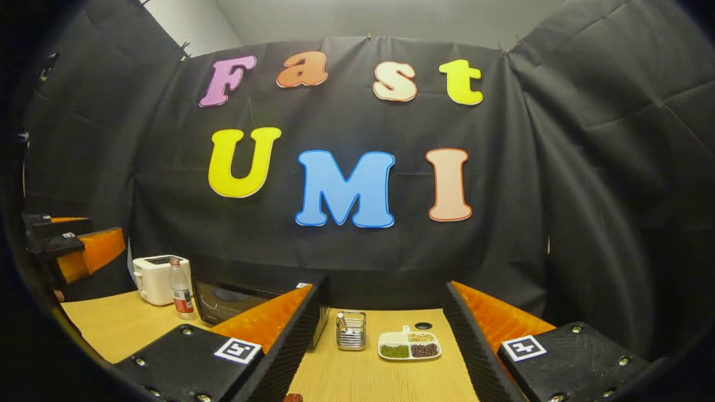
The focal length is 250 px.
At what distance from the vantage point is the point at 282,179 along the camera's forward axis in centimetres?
88.5

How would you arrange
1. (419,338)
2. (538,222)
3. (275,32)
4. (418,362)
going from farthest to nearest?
(275,32) → (538,222) → (419,338) → (418,362)

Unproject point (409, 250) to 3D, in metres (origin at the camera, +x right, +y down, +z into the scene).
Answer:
(0.174, 0.193, 0.818)

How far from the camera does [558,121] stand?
0.660 m

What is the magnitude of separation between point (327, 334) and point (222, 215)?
2.058 ft

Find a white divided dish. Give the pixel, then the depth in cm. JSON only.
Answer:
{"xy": [409, 346], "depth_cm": 51.9}

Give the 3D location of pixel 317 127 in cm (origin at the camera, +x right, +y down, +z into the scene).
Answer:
(-15.6, -31.8, 91.1)

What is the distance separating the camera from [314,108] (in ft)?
3.041

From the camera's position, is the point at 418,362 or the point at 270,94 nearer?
the point at 418,362

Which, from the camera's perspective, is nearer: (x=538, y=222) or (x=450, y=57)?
(x=538, y=222)

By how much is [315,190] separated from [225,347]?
0.811 meters

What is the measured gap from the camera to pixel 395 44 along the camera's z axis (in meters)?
0.998

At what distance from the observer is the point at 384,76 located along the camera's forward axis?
3.105 feet

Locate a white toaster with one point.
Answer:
[161,277]

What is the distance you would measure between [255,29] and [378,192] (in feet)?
7.398

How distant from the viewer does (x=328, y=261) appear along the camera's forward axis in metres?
0.832

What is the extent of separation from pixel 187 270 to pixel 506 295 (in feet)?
3.657

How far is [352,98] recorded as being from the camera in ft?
3.046

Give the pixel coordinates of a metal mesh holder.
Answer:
(351, 331)

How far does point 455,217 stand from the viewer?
2.685 feet
